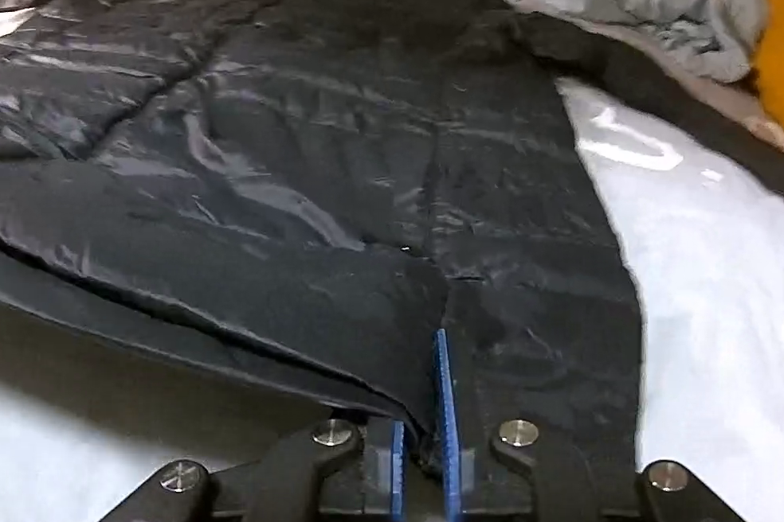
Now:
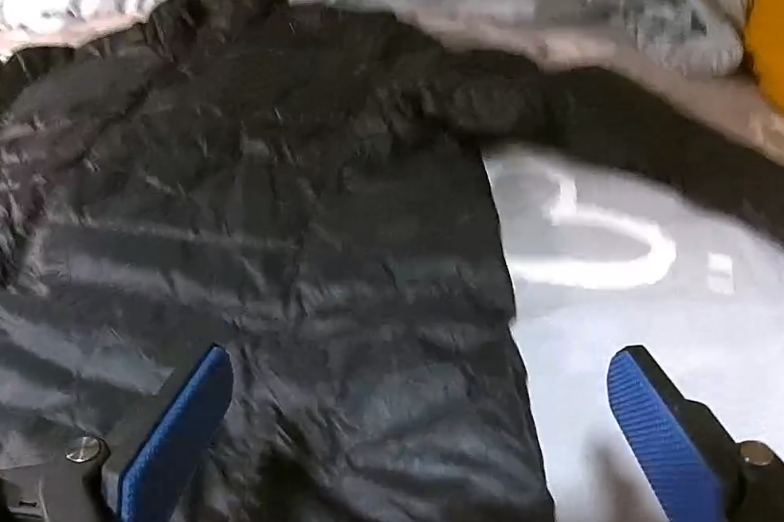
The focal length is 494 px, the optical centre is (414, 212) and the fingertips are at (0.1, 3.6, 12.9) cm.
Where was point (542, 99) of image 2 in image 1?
[596, 48]
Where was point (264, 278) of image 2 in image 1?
[418, 120]
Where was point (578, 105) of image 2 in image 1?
[620, 58]
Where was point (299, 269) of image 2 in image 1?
[442, 117]
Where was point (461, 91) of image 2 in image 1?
[541, 30]
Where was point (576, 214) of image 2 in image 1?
[613, 125]
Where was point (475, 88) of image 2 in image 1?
[551, 31]
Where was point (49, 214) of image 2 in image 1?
[230, 50]
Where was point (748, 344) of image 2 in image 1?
[730, 218]
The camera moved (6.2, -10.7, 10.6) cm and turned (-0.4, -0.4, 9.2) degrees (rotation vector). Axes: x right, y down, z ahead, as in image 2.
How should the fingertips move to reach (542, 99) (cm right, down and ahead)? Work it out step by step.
Match in image 1: (596, 48)
Lens distortion: too large to triangulate
Depth: about 32.5 cm
Right of the camera: about 8.8 cm
Down from the camera: about -7.8 cm
Offset = (right, down, depth) - fingertips = (8.8, -7.8, 32.5) - (0.1, 3.6, 12.9) = (8.7, -11.4, 19.6) cm
Between the fingers? no
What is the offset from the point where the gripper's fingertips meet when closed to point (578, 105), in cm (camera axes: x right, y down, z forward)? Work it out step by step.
Match in image 1: (620, 58)
Lens distortion: too large to triangulate
Depth: about 33.0 cm
Right of the camera: about 11.6 cm
Down from the camera: about -7.6 cm
Offset = (right, down, depth) - fingertips = (11.6, -7.6, 33.0) - (0.1, 3.6, 12.9) = (11.5, -11.2, 20.1) cm
Between the fingers? no
